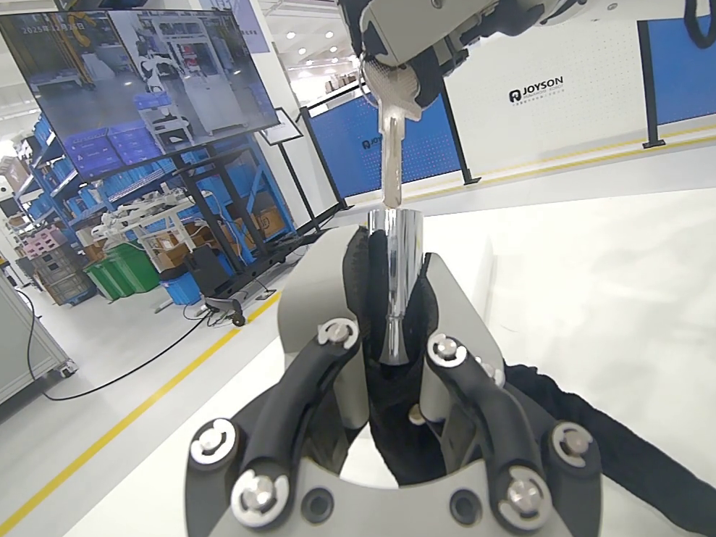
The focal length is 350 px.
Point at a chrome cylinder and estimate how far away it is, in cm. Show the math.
Position in the image: (401, 225)
Edges: (395, 208), (397, 364)
Apparent size = √((397 − 395)² + (364 − 208)²) = 156 px
Physical size ≈ 5.4 cm
Distance = focal length × physical size / apparent size = 350 × 5.4 / 156 = 12.1 cm
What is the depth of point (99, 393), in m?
1.891
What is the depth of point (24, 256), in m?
4.528
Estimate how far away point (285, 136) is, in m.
2.951
